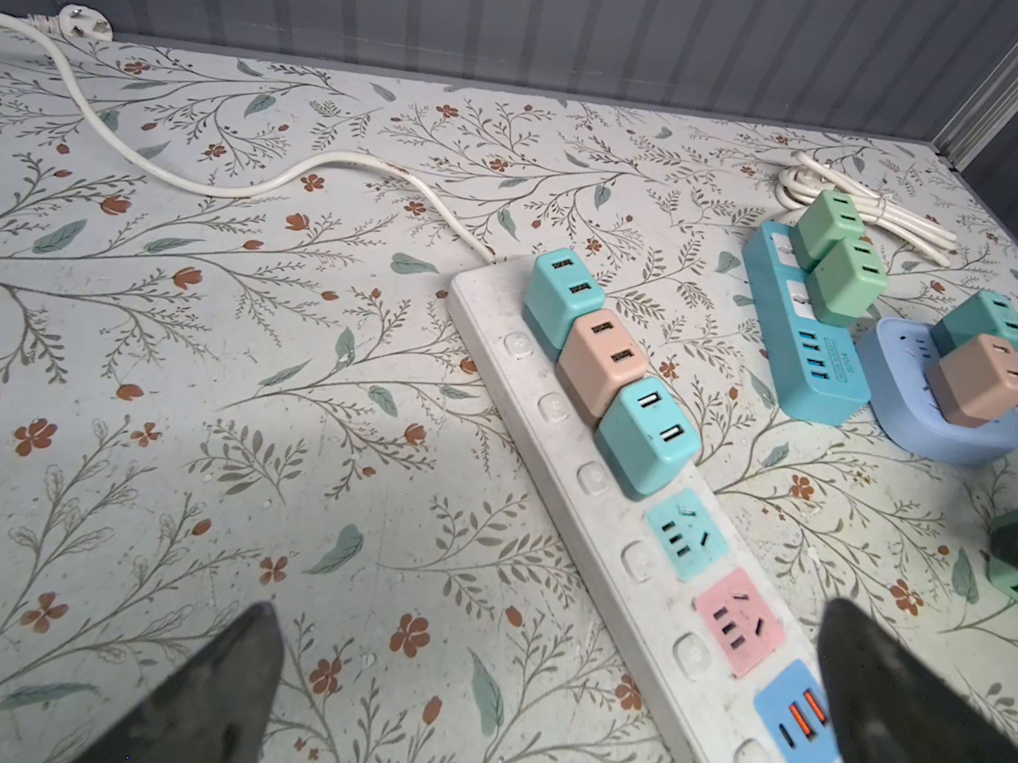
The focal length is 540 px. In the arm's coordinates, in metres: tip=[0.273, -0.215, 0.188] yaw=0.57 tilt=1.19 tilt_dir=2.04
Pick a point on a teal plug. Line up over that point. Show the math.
Teal plug: pixel (646, 438)
Spot straight below the gripper: (445, 745)
Gap right in the picture ≈ 0.073 m
Gap up in the picture ≈ 0.101 m
Picture right, in the arm's axes = (cos(yaw), sin(yaw)) = (cos(0.57), sin(0.57)) = (0.842, 0.540)
Picture up, in the arm's axes = (-sin(yaw), cos(yaw)) = (-0.540, 0.842)
Move = gap right * picture right + gap up * picture up = 0.073 * (0.842, 0.540) + 0.101 * (-0.540, 0.842) = (0.007, 0.124) m
Goal = tip + move = (0.273, -0.215) + (0.007, 0.124) = (0.280, -0.091) m
Distance to move = sqrt(0.007^2 + 0.124^2) = 0.124 m
Lined up already (within 0.02 m)? 0.124 >= 0.02, so no
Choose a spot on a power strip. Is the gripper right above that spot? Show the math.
Power strip: pixel (732, 722)
Spot straight below the gripper: (445, 745)
Gap right in the picture ≈ 0.117 m
Gap up in the picture ≈ 0.006 m
Picture right, in the arm's axes = (cos(yaw), sin(yaw)) = (cos(0.57), sin(0.57)) = (0.842, 0.540)
Picture up, in the arm's axes = (-sin(yaw), cos(yaw)) = (-0.540, 0.842)
Move = gap right * picture right + gap up * picture up = 0.117 * (0.842, 0.540) + 0.006 * (-0.540, 0.842) = (0.095, 0.068) m
Goal = tip + move = (0.273, -0.215) + (0.095, 0.068) = (0.368, -0.147) m
Distance to move = sqrt(0.095^2 + 0.068^2) = 0.117 m
Lined up (within 0.02 m)? 0.117 >= 0.02, so no
